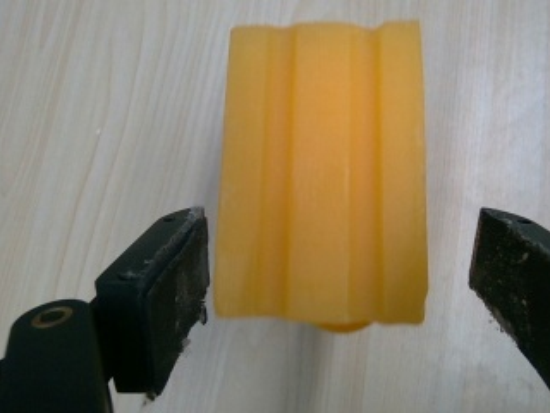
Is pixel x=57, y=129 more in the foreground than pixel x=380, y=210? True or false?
False
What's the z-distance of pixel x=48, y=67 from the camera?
0.258m, roughly.
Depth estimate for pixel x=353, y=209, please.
Its depth is about 0.123m.
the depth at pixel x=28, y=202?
Depth: 0.244m.
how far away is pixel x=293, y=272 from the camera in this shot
That's 0.122m.
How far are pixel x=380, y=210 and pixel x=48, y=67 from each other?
I'd say 0.246m.
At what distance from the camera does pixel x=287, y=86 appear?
Roughly 0.134m.
